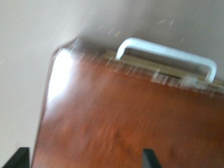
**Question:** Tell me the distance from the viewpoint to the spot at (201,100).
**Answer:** 305 millimetres

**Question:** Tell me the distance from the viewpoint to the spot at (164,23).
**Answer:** 477 millimetres

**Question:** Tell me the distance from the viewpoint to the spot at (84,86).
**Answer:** 292 millimetres

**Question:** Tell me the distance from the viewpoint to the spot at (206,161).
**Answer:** 334 millimetres

